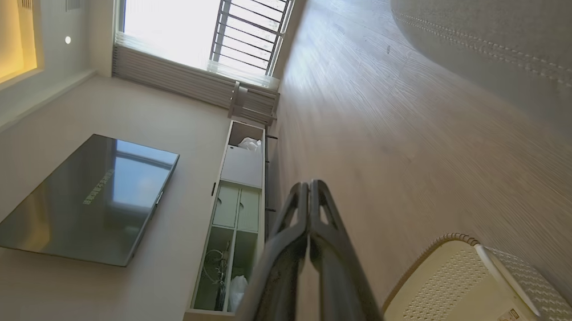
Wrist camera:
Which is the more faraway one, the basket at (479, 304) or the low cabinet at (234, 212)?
Looks like the low cabinet.
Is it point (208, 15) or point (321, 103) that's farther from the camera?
Point (208, 15) is more distant.
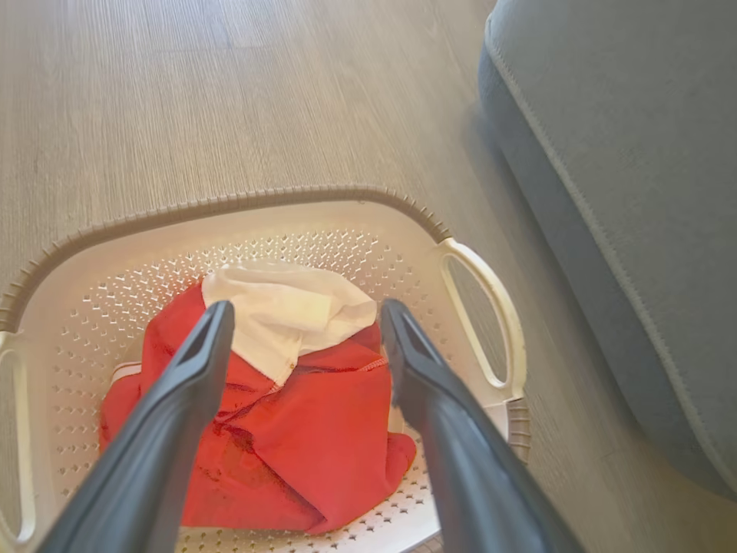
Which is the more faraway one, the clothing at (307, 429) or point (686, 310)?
Looks like point (686, 310).
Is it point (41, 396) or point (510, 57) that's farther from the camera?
Point (510, 57) is more distant.
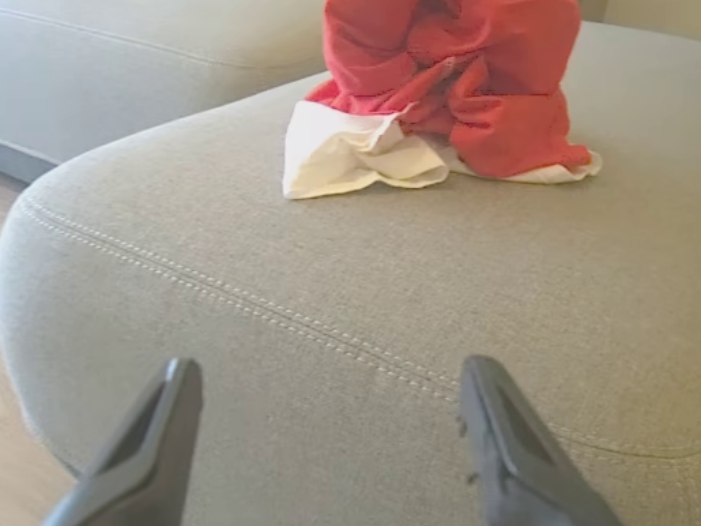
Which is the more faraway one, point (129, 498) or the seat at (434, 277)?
Looks like the seat at (434, 277).
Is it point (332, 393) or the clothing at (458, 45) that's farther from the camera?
The clothing at (458, 45) is more distant.
